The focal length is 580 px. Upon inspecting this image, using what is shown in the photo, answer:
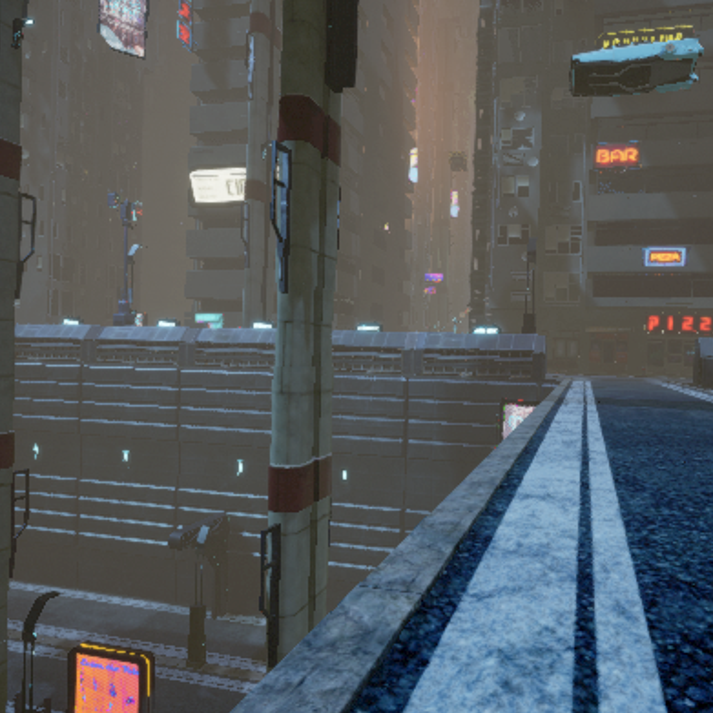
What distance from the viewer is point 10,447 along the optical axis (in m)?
20.2

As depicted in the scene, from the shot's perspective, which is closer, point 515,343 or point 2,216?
point 2,216

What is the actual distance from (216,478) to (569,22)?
3464 centimetres

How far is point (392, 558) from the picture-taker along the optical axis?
8.73ft

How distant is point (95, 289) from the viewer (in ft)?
195

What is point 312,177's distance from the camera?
1490 centimetres

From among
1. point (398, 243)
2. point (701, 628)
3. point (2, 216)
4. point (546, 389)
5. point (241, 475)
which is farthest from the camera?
point (398, 243)

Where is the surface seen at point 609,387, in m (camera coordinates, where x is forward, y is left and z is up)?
(19.07, -8.84, -1.08)

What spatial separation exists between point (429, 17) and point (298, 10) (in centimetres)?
6828

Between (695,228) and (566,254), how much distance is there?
7814mm

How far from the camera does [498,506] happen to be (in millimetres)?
3732

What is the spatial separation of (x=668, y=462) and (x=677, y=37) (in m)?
35.0

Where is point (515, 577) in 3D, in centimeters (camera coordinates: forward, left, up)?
(246, -70, -97)

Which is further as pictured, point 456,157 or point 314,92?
point 456,157

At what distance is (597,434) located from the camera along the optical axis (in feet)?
23.0

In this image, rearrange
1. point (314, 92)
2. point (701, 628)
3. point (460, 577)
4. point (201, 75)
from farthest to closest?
point (201, 75) > point (314, 92) > point (460, 577) > point (701, 628)

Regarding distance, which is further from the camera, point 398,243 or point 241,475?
point 398,243

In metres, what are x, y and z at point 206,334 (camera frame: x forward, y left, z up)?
(31.55, 7.34, 1.11)

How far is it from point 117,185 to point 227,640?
4709cm

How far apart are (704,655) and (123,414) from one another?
1313 inches

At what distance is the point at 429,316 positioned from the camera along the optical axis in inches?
3066

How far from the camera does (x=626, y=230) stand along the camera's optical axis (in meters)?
31.9

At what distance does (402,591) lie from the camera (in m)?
2.31
